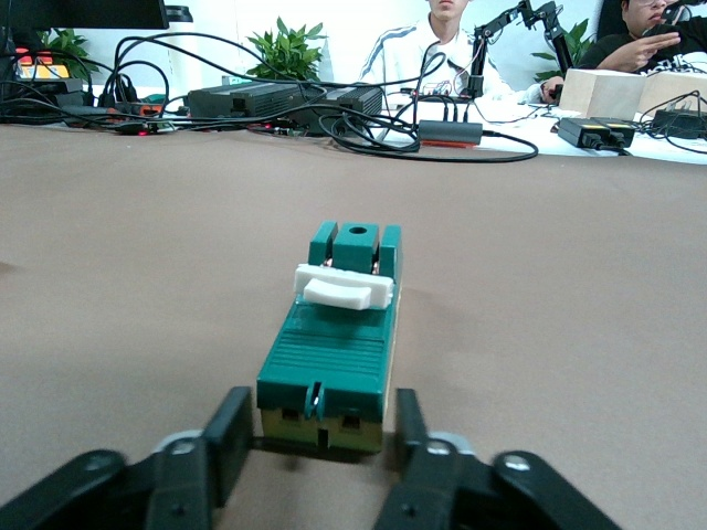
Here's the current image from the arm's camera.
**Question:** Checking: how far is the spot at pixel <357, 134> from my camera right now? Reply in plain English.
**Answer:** Looking through the camera, the spot at pixel <357, 134> is about 56.7 centimetres away.

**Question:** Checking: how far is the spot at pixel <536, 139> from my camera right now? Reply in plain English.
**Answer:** Looking through the camera, the spot at pixel <536, 139> is about 67.3 centimetres away.

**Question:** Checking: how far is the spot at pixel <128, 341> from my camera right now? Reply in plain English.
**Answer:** Looking through the camera, the spot at pixel <128, 341> is about 20.6 centimetres away.

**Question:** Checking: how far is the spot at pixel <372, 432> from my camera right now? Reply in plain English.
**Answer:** Looking through the camera, the spot at pixel <372, 432> is about 14.5 centimetres away.

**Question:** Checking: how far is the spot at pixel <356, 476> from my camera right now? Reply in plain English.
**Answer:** Looking through the camera, the spot at pixel <356, 476> is about 14.4 centimetres away.

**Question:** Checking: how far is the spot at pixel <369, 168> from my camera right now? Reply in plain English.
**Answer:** Looking through the camera, the spot at pixel <369, 168> is about 49.2 centimetres away.

